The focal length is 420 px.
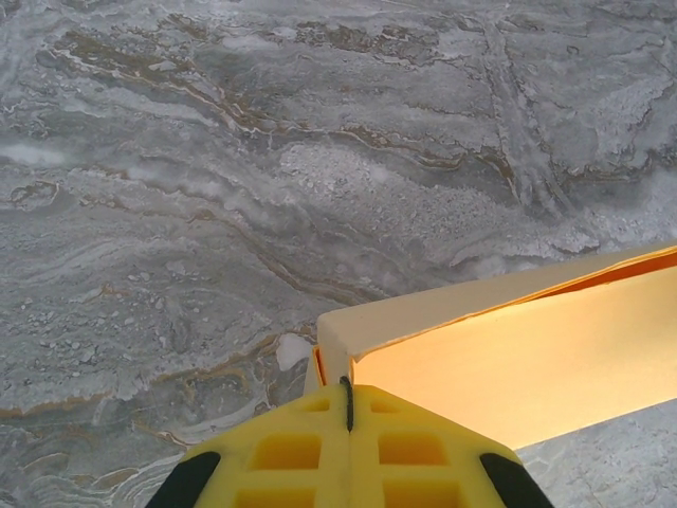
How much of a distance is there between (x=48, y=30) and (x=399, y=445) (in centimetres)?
32.6

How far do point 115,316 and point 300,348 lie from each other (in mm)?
93

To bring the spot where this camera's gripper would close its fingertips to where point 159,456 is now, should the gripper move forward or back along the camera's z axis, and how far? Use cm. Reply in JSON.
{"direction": "forward", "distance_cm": 9.0}

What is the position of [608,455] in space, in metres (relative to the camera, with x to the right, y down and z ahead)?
(0.148, 0.112, 0.229)

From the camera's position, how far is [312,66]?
0.985 ft

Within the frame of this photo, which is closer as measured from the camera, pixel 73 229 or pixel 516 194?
pixel 73 229

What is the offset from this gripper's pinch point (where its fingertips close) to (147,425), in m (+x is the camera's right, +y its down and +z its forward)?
(-0.090, 0.043, 0.094)

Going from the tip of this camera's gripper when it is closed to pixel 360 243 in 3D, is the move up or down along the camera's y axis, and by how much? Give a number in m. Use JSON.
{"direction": "up", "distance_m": 0.041}

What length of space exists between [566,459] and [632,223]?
185 millimetres

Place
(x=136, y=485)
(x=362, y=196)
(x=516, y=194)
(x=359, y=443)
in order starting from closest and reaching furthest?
(x=359, y=443) → (x=136, y=485) → (x=362, y=196) → (x=516, y=194)

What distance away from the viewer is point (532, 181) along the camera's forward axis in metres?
0.302

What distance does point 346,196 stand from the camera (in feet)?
0.855

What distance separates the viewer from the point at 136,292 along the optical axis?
0.209 meters

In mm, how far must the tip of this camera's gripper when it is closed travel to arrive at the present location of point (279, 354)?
125

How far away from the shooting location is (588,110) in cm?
35.1

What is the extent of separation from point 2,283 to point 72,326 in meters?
0.040

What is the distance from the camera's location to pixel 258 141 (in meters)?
0.263

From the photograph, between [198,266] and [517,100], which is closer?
[198,266]

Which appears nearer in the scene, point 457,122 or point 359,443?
point 359,443

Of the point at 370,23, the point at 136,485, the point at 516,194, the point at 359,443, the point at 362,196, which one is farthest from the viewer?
the point at 370,23

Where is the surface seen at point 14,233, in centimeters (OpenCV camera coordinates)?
(-16.7, -1.1, 20.8)

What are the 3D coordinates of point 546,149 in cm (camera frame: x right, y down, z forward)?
(15.7, -8.1, 31.9)

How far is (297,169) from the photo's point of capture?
26.1 cm

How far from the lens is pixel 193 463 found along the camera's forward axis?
2.37 inches

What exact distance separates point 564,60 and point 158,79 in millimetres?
343

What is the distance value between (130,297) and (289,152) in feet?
0.415

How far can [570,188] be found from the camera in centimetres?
30.8
